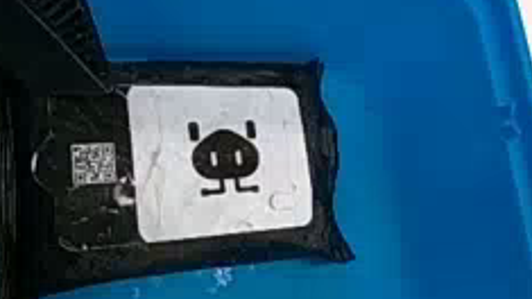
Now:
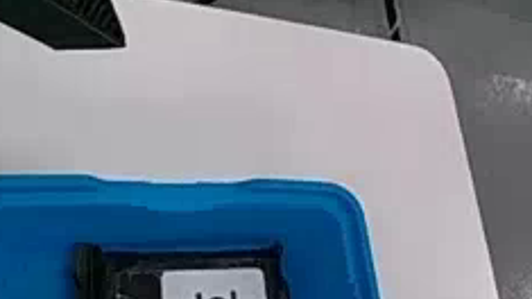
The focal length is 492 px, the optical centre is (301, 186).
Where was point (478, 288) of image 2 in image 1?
out of view
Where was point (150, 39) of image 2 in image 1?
out of view
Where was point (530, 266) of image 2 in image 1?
out of view
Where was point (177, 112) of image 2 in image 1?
out of view
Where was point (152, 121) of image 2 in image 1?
out of view
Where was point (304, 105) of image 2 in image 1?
out of view
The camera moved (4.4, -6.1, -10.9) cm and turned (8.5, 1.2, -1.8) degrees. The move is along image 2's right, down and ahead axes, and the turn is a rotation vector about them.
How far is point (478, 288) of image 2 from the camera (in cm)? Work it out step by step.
In image 1: out of view, so can't triangulate
Estimated depth ≈ 44.6 cm
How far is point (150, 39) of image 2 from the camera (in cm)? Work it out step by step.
In image 1: out of view, so can't triangulate
Estimated depth ≈ 38.4 cm
